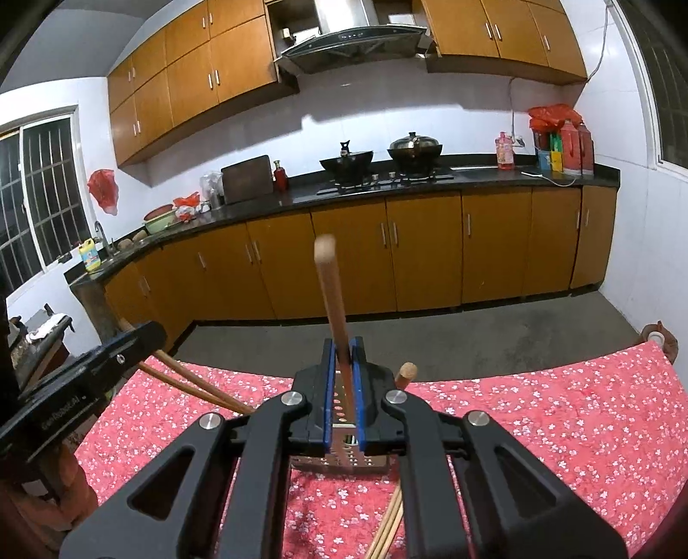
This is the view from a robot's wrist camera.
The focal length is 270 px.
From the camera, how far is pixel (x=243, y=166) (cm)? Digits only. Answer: 171.8
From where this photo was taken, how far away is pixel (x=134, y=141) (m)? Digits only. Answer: 1.370
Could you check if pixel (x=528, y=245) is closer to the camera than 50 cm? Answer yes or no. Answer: No.
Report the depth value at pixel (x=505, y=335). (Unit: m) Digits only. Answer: 1.192
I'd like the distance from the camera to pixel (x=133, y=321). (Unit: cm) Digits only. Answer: 123.4
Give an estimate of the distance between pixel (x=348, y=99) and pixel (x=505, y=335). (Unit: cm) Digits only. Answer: 171.5
